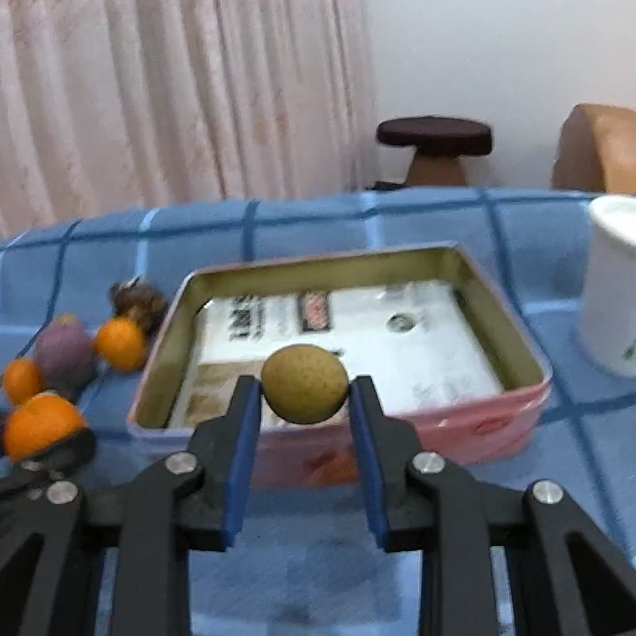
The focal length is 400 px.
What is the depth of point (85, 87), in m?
0.987
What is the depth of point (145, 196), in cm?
128.3
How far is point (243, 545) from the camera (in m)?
0.154
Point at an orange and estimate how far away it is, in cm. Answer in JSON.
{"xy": [39, 423], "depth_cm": 14.9}
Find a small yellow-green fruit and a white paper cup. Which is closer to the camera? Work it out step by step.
Small yellow-green fruit: at (304, 378), depth ≈ 11.7 cm
White paper cup: at (633, 281), depth ≈ 16.8 cm
Compare the depths: 11.7 < 16.8
Closer: small yellow-green fruit
